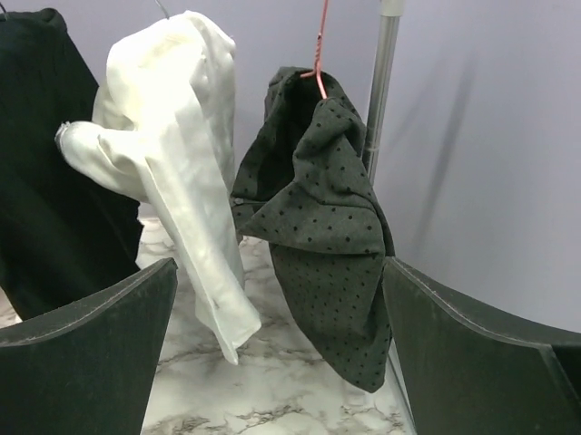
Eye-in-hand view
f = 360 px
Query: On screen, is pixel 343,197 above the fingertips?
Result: yes
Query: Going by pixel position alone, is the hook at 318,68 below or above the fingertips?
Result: above
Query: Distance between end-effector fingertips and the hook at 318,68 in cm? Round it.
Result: 32
